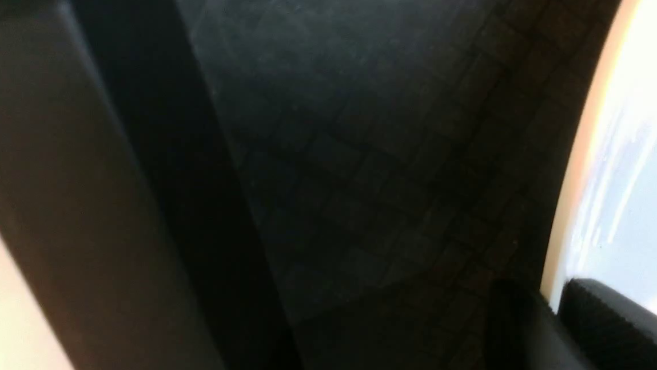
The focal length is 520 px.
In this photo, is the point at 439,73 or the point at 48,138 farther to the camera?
the point at 439,73

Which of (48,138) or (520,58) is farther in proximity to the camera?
(520,58)

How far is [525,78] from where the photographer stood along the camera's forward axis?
114 millimetres

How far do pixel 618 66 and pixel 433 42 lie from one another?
3.7cm

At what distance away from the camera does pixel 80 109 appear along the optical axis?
3.36 inches

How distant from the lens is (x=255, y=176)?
0.111 m

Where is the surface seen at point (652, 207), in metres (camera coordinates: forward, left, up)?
(0.125, -0.079, -0.005)

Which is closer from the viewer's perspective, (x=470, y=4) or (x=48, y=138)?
(x=48, y=138)

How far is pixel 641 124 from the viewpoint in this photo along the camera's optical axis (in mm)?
117

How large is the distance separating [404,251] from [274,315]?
0.111 ft

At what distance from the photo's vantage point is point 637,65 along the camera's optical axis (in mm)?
108

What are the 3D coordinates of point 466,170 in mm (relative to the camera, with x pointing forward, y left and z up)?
(119, -32, 3)

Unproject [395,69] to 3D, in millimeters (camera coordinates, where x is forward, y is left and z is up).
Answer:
(110, -14, 25)

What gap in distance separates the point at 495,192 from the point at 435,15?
4.3 cm

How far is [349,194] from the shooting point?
11.6 cm

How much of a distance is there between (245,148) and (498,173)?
5.9cm

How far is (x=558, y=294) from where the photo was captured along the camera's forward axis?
0.108m

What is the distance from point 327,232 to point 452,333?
4.5 cm

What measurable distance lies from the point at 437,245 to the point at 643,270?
0.055 metres

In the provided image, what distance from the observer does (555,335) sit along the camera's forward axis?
9.0cm

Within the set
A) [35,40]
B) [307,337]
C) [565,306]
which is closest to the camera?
[35,40]

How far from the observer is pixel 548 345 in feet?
0.288

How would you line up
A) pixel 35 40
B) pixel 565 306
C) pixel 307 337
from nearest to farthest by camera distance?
pixel 35 40 → pixel 565 306 → pixel 307 337
